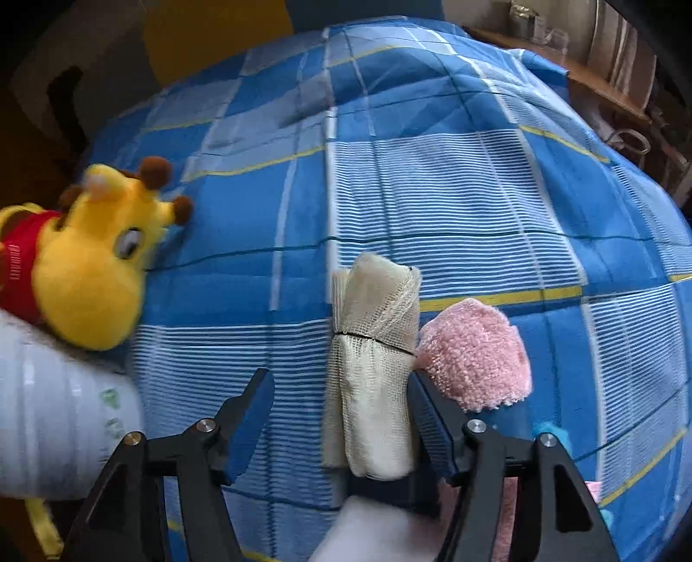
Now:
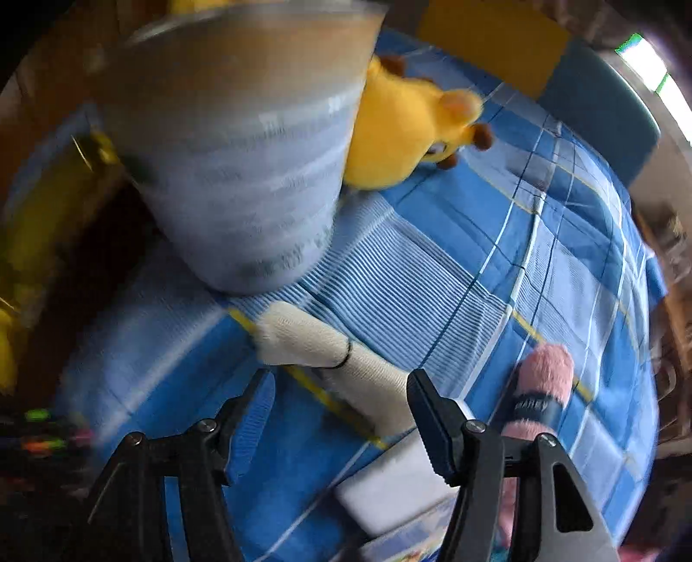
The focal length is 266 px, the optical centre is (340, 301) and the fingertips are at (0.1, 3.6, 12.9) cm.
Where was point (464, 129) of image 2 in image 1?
[129, 193]
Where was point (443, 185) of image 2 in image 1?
[195, 241]
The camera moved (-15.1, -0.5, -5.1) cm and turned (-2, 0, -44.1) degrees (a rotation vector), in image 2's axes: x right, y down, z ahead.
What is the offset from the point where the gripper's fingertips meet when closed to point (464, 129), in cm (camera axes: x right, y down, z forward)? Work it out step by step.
Match in image 1: (129, 193)
Lens distortion: too large to triangulate
Depth by eye ≈ 17.0 cm
Right of the camera ≈ 10.4 cm
Down from the camera ≈ -14.5 cm
Offset = (right, down, depth) − fingertips = (10.4, -14.5, 17.0) − (0.1, 3.6, 12.9) = (10.3, -18.1, 4.1) cm
Between the fingers? no
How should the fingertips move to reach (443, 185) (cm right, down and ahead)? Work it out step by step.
Match in image 1: (195, 241)
Lens distortion: too large to triangulate
Depth by eye ≈ 23.9 cm
Right of the camera ≈ 10.5 cm
Down from the camera ≈ -11.9 cm
Offset = (right, down, depth) − fingertips = (10.5, -11.9, 23.9) − (0.1, 3.6, 12.9) = (10.4, -15.5, 11.0) cm
Between the fingers? no
